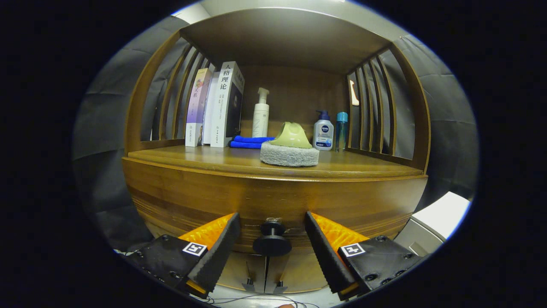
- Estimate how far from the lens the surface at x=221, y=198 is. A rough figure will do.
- Roughly 5 inches.
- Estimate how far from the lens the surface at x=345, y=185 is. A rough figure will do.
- Roughly 5 inches.
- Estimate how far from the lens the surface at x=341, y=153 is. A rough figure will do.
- Roughly 14 inches.
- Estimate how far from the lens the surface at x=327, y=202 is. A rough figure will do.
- Roughly 6 inches.
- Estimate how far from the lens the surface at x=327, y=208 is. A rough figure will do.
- Roughly 6 inches.
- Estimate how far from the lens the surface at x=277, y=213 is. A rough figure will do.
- Roughly 6 inches.
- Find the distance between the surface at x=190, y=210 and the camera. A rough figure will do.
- I'd say 6 inches.
